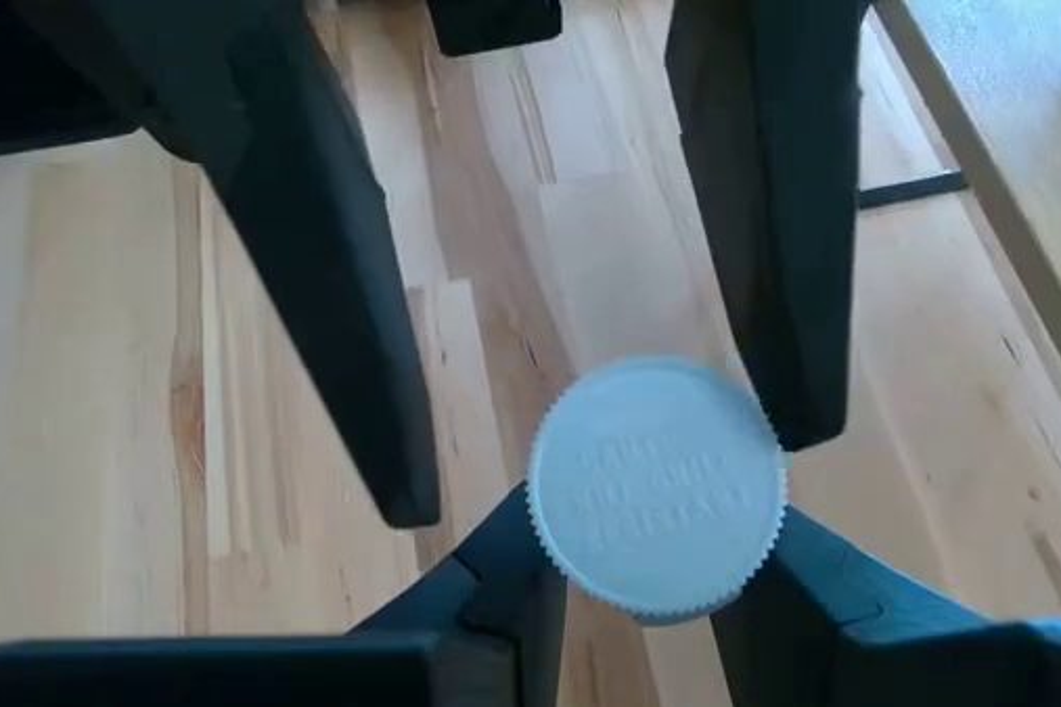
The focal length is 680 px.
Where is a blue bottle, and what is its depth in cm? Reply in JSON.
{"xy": [658, 488], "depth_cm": 7.0}
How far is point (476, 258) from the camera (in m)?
0.343
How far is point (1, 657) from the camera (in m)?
0.034
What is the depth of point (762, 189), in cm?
6.8
